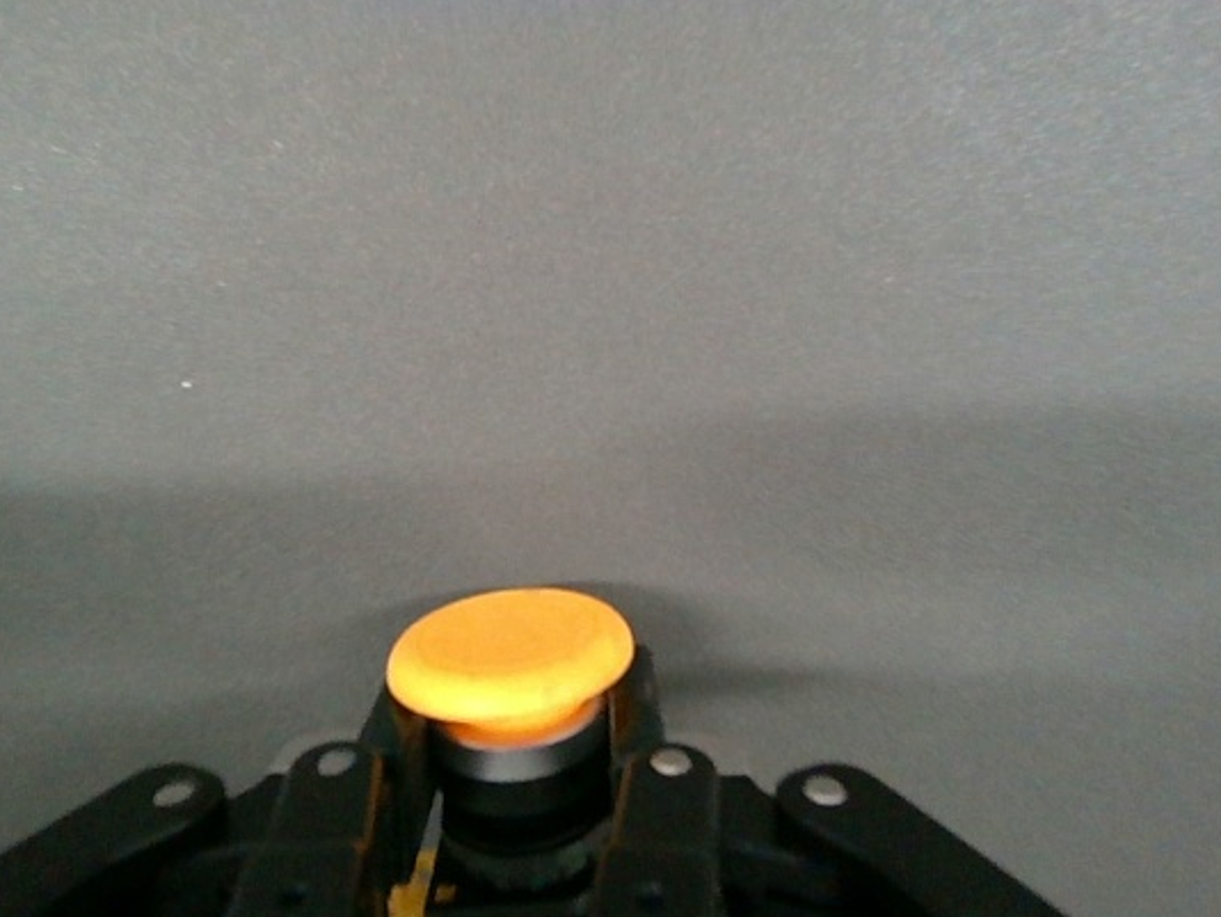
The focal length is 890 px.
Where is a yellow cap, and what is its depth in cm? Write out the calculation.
Position in the image: (504, 666)
Edges: (387, 666), (627, 666)
Size in pixels = 627 - 387 = 240 px
Physical size ≈ 3.9 cm
Depth = focal length * physical size / size in pixels = 890 * 3.9 / 240 = 14.5 cm
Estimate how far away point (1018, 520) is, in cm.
16.8
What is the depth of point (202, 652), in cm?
17.4
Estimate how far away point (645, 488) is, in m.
0.17
